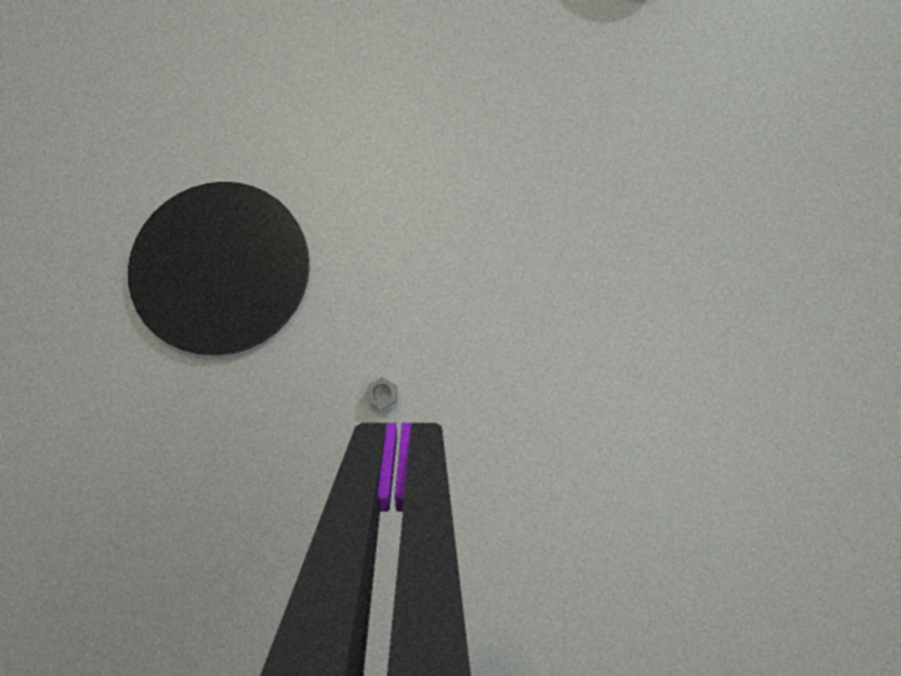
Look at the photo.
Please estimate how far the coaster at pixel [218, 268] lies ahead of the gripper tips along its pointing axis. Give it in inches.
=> 5.9 inches.
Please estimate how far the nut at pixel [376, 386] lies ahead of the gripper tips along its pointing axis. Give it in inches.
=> 4.2 inches.
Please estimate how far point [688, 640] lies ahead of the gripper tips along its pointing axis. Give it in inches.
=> 1.3 inches.
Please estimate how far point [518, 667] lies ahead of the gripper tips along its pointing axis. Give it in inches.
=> 1.1 inches.
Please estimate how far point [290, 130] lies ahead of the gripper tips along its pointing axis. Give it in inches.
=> 8.1 inches.
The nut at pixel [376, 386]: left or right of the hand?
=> Left.
